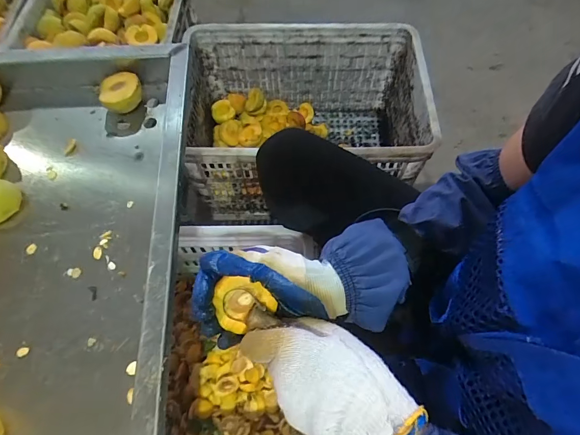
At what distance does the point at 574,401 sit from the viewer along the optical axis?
6.89 inches

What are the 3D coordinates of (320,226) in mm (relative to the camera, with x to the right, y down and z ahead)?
(55, 15, 619)

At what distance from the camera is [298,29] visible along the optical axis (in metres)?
0.787

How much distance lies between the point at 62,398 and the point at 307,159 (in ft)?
1.398

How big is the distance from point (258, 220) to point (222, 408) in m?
0.430

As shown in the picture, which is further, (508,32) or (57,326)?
(508,32)

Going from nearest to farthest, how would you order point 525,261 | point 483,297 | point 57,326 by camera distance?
1. point 525,261
2. point 483,297
3. point 57,326

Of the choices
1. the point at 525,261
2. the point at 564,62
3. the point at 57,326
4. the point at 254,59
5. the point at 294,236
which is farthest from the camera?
the point at 564,62

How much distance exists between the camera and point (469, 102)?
1006mm

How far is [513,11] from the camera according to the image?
115.4cm

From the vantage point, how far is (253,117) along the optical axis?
94.8 cm

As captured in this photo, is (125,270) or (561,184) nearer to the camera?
(561,184)

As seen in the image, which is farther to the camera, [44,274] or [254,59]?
[254,59]

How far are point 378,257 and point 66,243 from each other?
1.257ft

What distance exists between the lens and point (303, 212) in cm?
60.5

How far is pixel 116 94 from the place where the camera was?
50.7 centimetres

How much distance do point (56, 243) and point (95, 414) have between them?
208 mm

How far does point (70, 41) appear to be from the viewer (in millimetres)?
784

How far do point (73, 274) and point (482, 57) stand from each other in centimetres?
119.6

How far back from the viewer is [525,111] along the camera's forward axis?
104.6 centimetres

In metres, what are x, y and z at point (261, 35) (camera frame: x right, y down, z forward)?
(-0.062, -0.405, 0.794)

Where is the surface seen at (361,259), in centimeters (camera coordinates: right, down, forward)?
(6.7, 3.9, 32.8)

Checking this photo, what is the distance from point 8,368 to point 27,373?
0.074ft
